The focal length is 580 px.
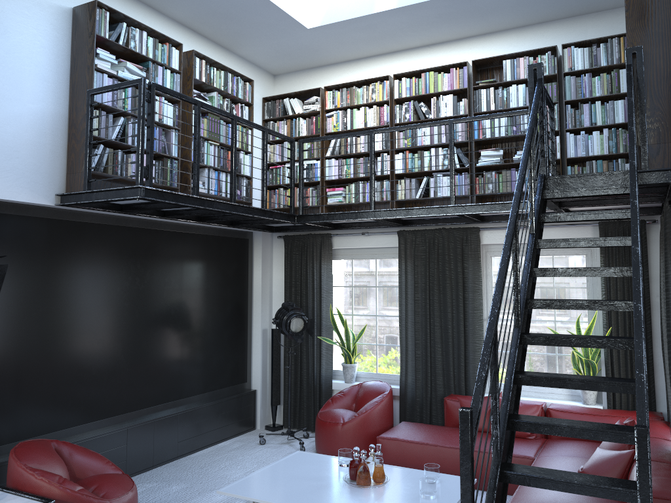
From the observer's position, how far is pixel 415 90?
6.47 metres

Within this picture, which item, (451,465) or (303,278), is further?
(303,278)

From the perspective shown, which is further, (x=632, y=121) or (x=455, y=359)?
(x=455, y=359)

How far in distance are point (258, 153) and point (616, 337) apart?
5.28m

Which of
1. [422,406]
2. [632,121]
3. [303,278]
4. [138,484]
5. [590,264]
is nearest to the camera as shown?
[632,121]

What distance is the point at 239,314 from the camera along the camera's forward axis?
703 centimetres

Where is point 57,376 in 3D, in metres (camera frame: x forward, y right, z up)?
(4.83, -2.31, -1.23)

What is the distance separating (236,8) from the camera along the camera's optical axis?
5817 millimetres

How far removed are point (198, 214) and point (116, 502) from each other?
2.58 m

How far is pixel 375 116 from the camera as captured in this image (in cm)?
668

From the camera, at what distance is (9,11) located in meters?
4.47

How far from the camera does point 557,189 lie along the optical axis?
3.83 m

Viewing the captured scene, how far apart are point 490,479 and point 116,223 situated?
4.22m

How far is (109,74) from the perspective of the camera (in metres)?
4.94

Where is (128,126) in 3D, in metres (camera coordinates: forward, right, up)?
(5.13, -1.83, 0.90)

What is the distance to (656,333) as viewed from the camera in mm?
5434

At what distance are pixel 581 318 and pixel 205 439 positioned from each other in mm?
4156

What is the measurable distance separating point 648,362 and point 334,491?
3.16 meters

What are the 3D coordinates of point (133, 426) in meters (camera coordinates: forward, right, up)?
(5.41, -1.88, -1.85)

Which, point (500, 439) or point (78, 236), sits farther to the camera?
point (78, 236)

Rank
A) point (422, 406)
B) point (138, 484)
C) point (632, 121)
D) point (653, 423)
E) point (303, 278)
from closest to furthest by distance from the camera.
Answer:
point (632, 121), point (653, 423), point (138, 484), point (422, 406), point (303, 278)

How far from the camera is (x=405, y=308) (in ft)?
21.3

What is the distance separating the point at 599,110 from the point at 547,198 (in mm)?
2253
